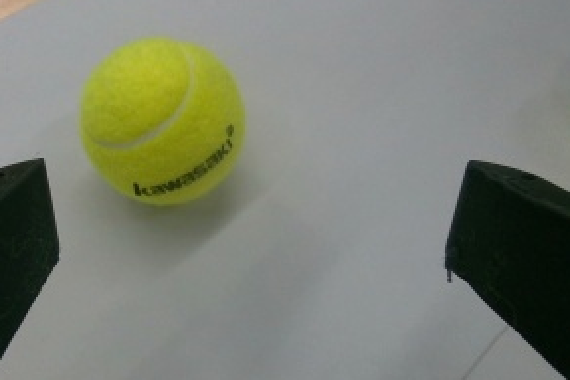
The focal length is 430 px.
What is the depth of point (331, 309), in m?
0.174
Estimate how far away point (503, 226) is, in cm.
7.9
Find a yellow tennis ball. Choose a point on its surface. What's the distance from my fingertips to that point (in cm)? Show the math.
Where the fingertips would meet: at (244, 197), depth ~ 10.8 cm
Yellow tennis ball: at (163, 121), depth ~ 14.5 cm
Forward = object depth - fingertip depth = 14.5 - 10.8 = 3.7 cm
Right of the fingertips ~ -2.6 cm
Down from the fingertips ~ -2.7 cm
Distance = sqrt(forward**2 + right**2 + down**2) = sqrt(3.7**2 + (-2.6)**2 + (-2.7)**2) = 5.3 cm
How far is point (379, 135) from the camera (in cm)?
21.5
